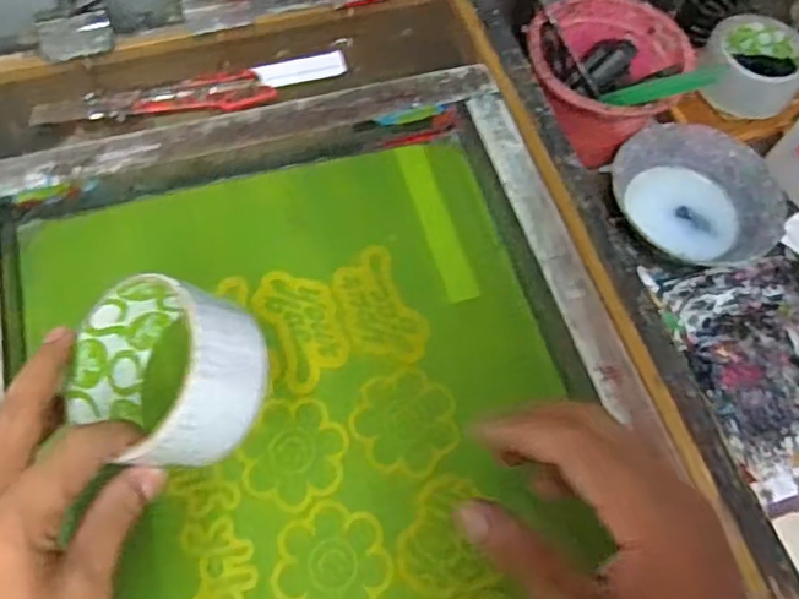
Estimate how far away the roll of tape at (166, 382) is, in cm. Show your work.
Endpoints: (68, 374), (269, 372)
Actual size ≈ 9.3 cm
Apparent size = √((269 − 68)² + (374 − 372)²) = 201 px
Focal length ≈ 730 px
Depth = focal length × actual size / apparent size = 730 × 9.3 / 201 = 33.8 cm
